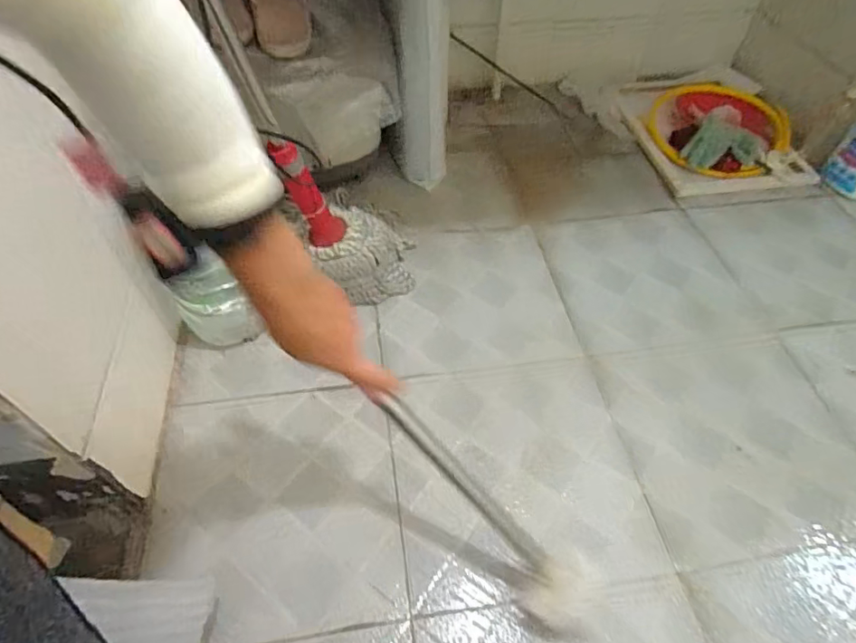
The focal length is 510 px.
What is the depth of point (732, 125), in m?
1.065
